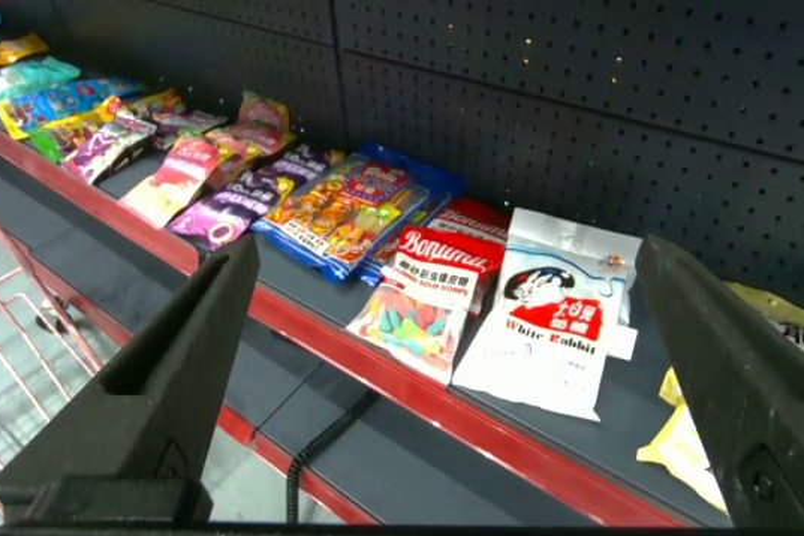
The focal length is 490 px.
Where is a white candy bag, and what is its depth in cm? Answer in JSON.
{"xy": [533, 361], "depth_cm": 48.7}
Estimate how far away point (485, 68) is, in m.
0.594
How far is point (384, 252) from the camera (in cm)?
61.5
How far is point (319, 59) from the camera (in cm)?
73.1
